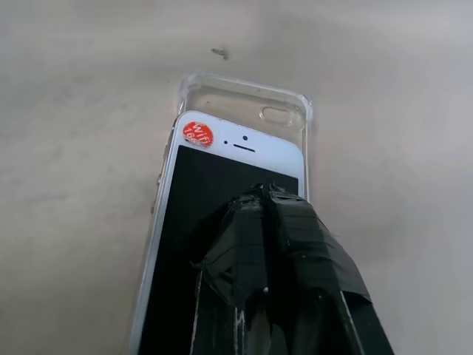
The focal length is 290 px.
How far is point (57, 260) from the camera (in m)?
0.09
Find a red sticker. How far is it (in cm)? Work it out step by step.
Position in the image: (197, 133)
Opposite edges: (184, 128), (213, 138)
Apparent size = √((213 − 184)² + (138 − 128)²) = 31 px
True size ≈ 1.1 cm
Distance = focal length × true size ÷ apparent size = 290 × 1.1 ÷ 31 = 10.3 cm
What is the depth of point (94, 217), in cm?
9.8
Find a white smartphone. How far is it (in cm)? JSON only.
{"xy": [217, 158], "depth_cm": 10.9}
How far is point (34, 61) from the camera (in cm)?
10.9
